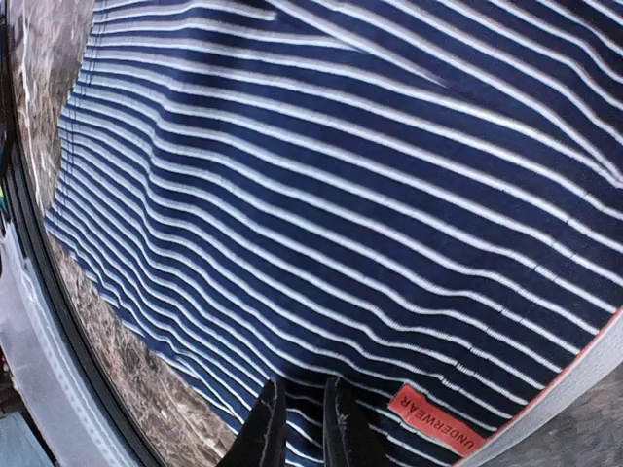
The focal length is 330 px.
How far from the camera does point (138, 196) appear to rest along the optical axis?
0.12 m

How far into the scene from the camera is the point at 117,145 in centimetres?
12.2

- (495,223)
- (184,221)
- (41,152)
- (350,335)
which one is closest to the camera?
(495,223)

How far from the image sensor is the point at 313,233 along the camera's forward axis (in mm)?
85

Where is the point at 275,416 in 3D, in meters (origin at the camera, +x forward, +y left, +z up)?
(0.072, 0.006, -0.044)

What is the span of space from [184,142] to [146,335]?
90 millimetres

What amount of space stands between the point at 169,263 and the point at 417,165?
9.1 cm

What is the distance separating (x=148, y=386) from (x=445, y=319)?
0.15 meters

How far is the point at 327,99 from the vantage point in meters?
0.08

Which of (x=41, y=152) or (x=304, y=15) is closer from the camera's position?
(x=304, y=15)

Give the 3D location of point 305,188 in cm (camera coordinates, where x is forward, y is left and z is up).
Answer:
(8.4, -0.1, 1.1)

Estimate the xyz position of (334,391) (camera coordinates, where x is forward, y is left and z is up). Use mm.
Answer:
(84, -9, -43)

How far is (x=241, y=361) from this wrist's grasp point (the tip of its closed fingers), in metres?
0.03

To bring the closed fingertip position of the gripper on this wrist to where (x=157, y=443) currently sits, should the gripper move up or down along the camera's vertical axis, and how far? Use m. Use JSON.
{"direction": "down", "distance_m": 0.075}

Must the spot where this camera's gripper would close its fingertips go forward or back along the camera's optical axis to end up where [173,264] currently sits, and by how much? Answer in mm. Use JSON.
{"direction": "forward", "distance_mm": 21}

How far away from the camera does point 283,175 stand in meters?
0.09

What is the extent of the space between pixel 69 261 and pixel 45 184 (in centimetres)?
5.8

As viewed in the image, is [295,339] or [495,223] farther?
[295,339]

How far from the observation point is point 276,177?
0.287 ft

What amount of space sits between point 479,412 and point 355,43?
3.91 inches

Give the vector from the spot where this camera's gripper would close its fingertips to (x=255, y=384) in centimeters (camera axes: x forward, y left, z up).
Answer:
(1.3, 1.7, 0.0)

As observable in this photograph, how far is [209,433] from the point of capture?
0.13 metres

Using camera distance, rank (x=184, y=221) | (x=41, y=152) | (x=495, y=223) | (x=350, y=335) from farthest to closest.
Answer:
(x=41, y=152), (x=184, y=221), (x=350, y=335), (x=495, y=223)

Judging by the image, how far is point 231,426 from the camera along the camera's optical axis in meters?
0.12

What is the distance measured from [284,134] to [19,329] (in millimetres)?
403

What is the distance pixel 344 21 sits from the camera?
71mm

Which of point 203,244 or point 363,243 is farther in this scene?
point 203,244
